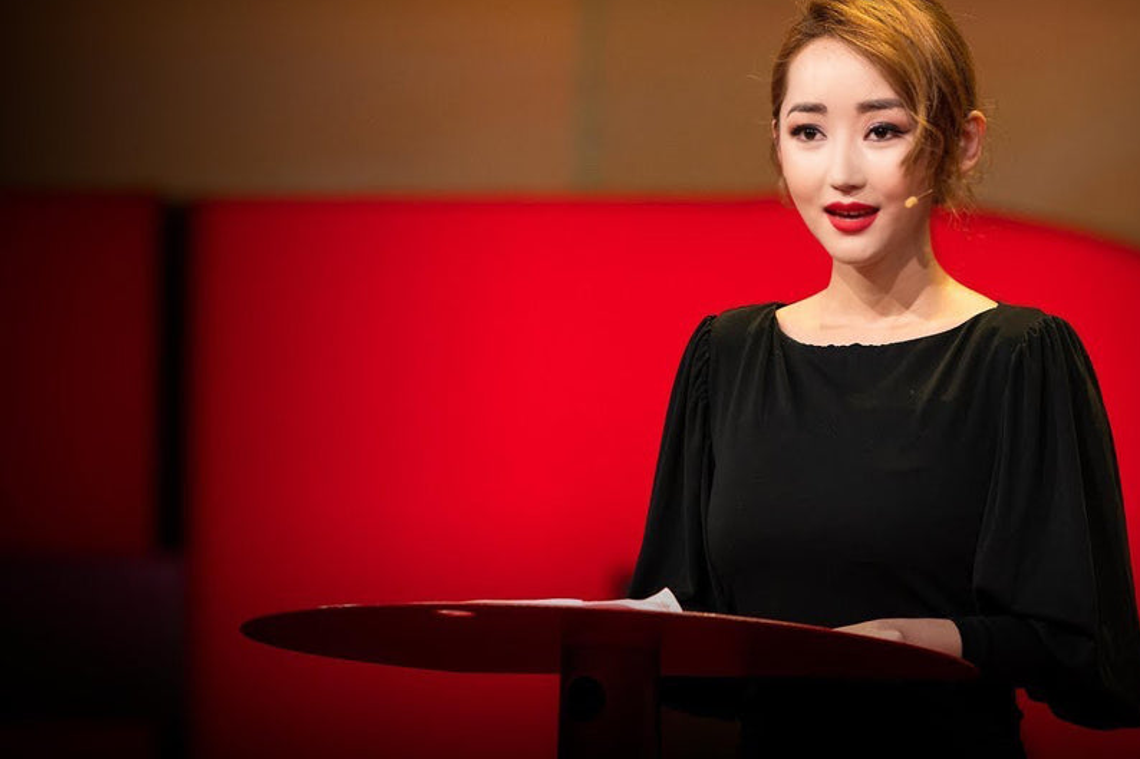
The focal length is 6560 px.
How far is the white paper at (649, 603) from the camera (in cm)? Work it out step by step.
Endpoints: (464, 602), (680, 603)
True span: about 17.2 cm
Span in the image = sqrt((680 - 464)^2 + (603 - 602)^2) = 216 px
Distance from the camera = focal length * true span / span in the image = 6560 * 17.2 / 216 = 522.4 cm
